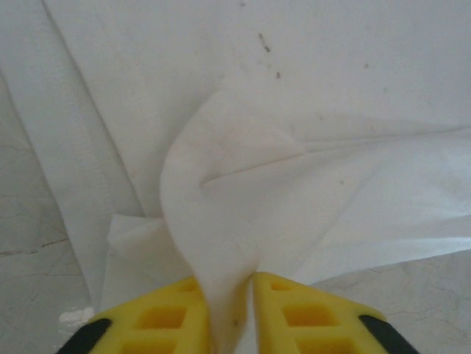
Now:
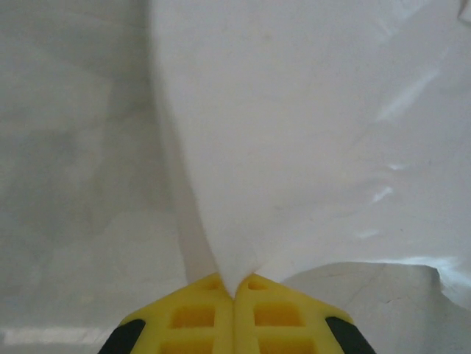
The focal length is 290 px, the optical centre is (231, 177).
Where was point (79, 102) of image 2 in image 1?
out of view
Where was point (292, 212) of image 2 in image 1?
[274, 103]
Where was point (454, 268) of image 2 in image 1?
out of view
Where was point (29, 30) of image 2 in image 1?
out of view
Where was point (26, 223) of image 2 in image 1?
out of view
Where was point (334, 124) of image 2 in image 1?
out of view
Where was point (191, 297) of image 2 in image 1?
on the gripper
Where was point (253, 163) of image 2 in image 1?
[175, 24]
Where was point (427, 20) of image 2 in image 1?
out of view
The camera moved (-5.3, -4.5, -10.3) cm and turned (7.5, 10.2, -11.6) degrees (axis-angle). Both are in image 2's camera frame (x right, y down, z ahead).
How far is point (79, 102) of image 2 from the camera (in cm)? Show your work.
Same point in image 1: out of view, so can't triangulate
Estimated depth ≈ 16.0 cm
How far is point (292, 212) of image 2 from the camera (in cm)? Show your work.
Same point in image 1: (274, 103)
Lens distortion: small
Without the rotation = (274, 103) rotated by (-7.5, -10.2, 11.6) degrees = (232, 148)
Parallax in y = 148 - 212 = -64 px
Pixels from centre = 148 - 177 = -29 px
Depth = (focal length * move down - pixels from centre * move ahead) / parallax = (290 * (-4.5) - (-29) * (-10.3)) / (-64) = (-1305 - 298.7) / (-64) = -1603.7 / (-64) = 25.1 cm
